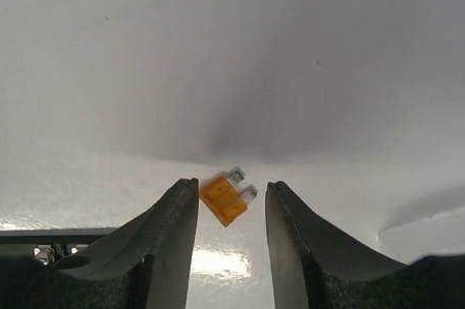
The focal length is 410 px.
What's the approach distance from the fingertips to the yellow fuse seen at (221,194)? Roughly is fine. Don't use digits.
Seven millimetres
